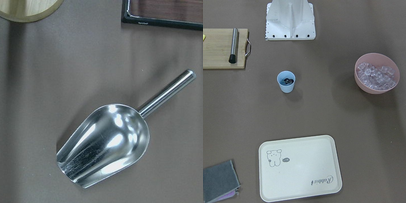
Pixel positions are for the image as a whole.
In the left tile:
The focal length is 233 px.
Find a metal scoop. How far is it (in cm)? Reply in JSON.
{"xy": [105, 143], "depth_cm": 35.5}
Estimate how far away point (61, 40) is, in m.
0.359
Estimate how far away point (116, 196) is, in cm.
37.8
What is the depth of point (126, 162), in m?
0.352
